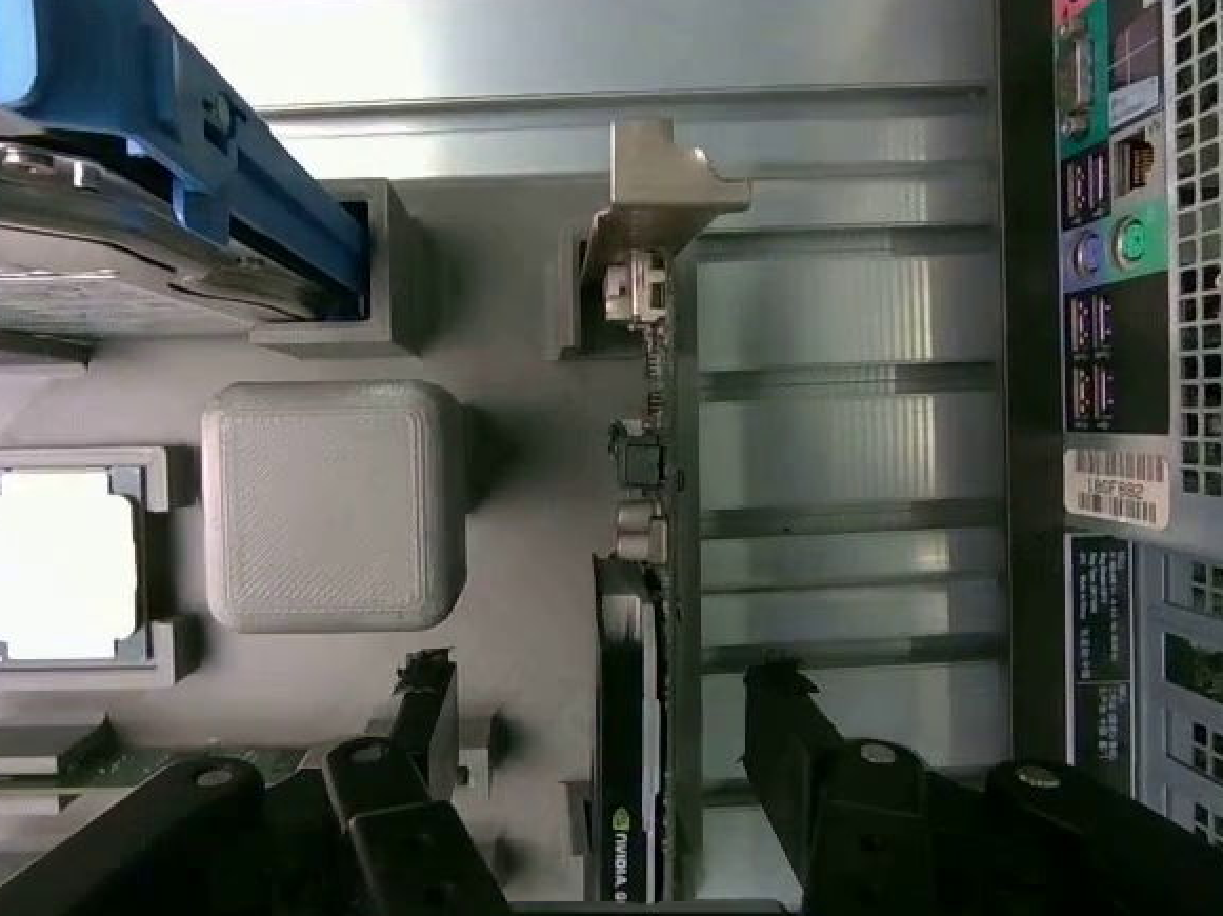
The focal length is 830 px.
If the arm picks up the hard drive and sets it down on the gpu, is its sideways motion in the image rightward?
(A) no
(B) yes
(B)
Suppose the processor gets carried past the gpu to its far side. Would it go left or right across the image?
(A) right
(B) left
(A)
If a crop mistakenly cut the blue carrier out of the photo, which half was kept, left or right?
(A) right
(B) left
(A)
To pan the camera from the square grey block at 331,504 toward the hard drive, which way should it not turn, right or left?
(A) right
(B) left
(A)
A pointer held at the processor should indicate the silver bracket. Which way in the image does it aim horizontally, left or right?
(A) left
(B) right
(B)
